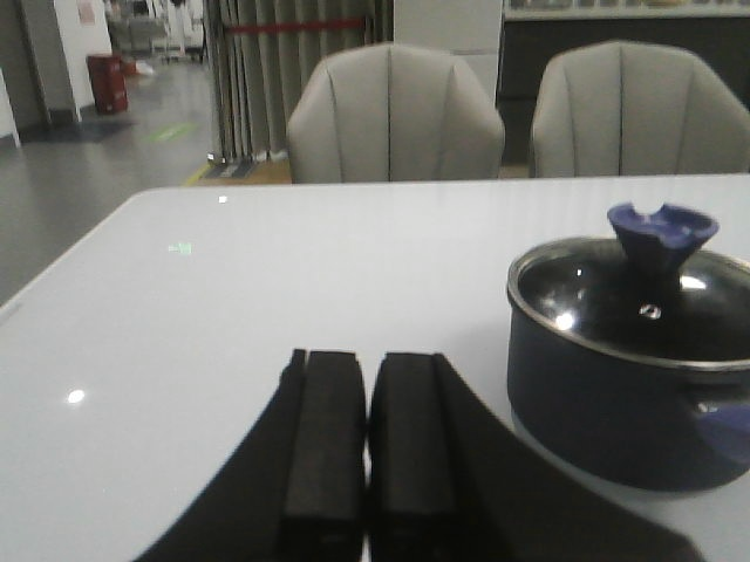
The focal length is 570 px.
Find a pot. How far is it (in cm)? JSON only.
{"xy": [628, 357], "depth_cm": 30.0}
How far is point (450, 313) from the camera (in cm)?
52.8
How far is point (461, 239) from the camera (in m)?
0.69
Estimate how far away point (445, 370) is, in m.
0.11
